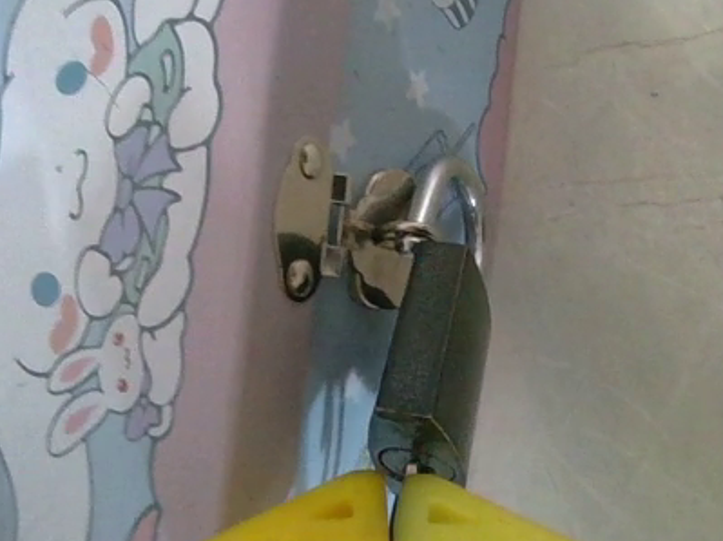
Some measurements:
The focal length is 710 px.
1. Range to the spot at (80, 172)?
11.0 centimetres
2. How far off is the spot at pixel (412, 388) from the spot at pixel (69, 208)?
6.3 centimetres
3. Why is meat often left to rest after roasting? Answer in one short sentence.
Resting helps the meat keep more of its juices when it is cut.
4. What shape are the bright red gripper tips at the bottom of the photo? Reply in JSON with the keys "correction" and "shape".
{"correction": "The gripper tips are yellow, not red", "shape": "tapered"}
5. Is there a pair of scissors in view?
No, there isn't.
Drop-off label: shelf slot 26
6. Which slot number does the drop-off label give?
The label gives shelf slot 26.
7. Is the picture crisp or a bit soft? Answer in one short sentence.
The picture is a bit soft and grainy.
